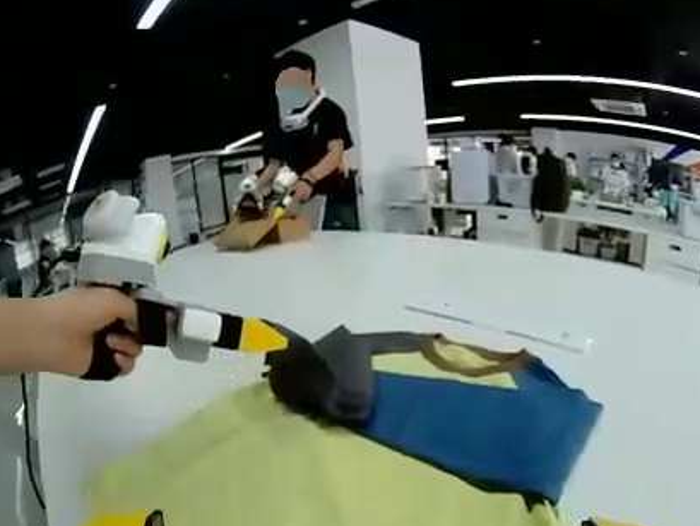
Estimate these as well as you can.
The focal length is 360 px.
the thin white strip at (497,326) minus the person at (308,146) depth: -114 centimetres.
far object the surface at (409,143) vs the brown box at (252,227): The surface at (409,143).
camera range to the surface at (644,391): 28 centimetres.
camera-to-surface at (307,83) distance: 161 centimetres.
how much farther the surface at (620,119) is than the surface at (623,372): 417 centimetres.
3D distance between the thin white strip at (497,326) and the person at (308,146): 136 centimetres.
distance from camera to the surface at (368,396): 34 centimetres.
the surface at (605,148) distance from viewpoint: 488 centimetres.
